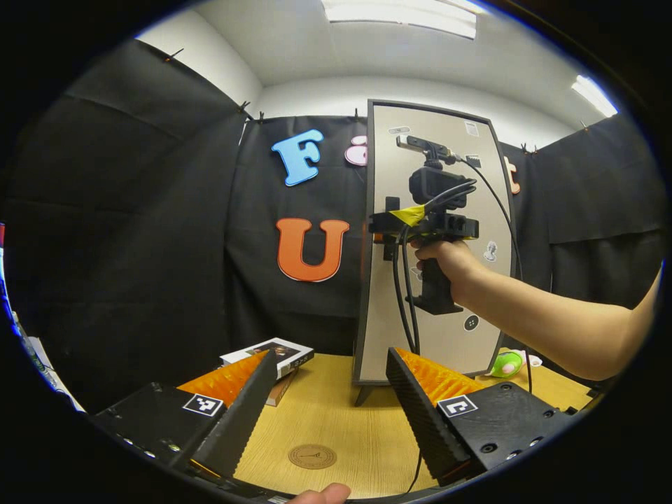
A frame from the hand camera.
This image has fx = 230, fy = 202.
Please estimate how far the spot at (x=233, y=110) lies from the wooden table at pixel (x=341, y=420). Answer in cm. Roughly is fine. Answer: roughly 149 centimetres
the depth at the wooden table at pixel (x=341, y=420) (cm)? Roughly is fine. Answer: roughly 41 centimetres
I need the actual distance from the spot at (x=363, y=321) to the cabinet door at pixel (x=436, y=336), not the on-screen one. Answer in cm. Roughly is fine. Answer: roughly 18 centimetres
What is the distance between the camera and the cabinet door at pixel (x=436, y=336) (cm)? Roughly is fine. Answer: roughly 44 centimetres
